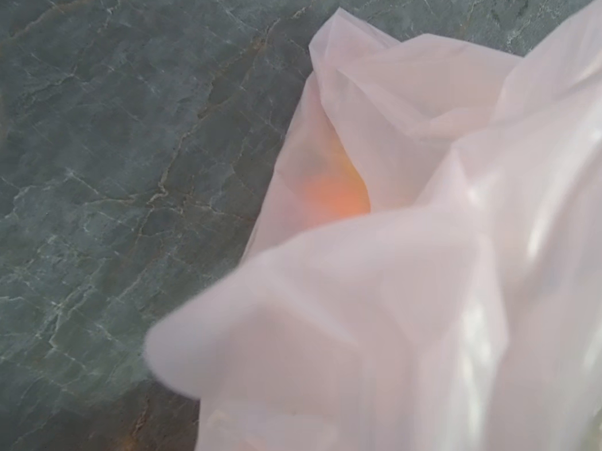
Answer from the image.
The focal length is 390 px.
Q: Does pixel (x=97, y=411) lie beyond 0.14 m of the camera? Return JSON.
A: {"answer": true}
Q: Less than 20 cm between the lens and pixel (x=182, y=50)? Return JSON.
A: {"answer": false}
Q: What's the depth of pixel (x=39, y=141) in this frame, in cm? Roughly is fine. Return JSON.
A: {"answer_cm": 28}
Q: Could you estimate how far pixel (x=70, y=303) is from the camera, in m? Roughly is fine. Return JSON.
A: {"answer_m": 0.27}
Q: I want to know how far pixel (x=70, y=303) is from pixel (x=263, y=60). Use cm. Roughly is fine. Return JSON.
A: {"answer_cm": 20}
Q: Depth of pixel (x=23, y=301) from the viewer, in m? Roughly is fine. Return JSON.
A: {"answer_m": 0.27}
